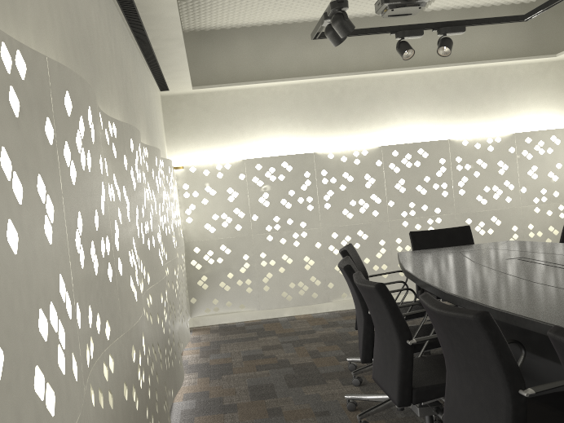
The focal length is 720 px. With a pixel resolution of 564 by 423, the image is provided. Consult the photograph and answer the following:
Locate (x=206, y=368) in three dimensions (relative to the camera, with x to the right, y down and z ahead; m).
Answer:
(-0.49, 1.03, 4.70)

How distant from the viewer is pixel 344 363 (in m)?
4.49

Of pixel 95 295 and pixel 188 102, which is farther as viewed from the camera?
pixel 188 102

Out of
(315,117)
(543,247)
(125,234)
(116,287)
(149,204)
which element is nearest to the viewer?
(116,287)

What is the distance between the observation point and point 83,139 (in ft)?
5.28

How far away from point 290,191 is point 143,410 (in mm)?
4228

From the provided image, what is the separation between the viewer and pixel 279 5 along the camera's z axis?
546 centimetres

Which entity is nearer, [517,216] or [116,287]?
[116,287]

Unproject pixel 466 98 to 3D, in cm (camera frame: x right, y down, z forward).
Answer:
(164, -101, 649)

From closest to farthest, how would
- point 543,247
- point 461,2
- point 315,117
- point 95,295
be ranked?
point 95,295
point 543,247
point 461,2
point 315,117

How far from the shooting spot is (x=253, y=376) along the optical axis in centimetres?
438

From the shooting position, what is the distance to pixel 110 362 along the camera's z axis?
2.10 m

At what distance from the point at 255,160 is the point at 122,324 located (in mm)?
4247

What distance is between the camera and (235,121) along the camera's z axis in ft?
20.7

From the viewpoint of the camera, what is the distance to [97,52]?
8.28 feet

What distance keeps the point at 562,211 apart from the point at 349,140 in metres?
2.00

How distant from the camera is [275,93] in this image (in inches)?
249

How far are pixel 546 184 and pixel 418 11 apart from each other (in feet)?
7.41

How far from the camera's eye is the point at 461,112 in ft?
21.3

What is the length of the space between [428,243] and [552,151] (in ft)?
7.46

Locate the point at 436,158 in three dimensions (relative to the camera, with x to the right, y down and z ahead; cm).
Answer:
(134, -46, 632)

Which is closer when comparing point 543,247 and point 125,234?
point 125,234

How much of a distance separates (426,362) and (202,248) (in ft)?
11.6
